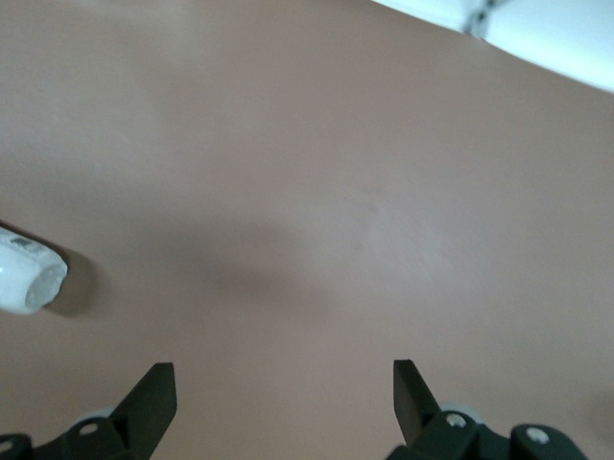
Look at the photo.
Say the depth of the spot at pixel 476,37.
approx. 0.430m
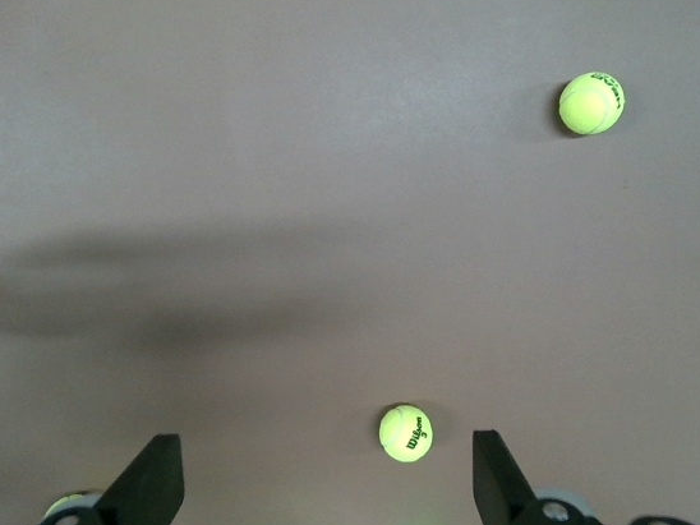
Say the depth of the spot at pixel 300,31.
approx. 0.554m
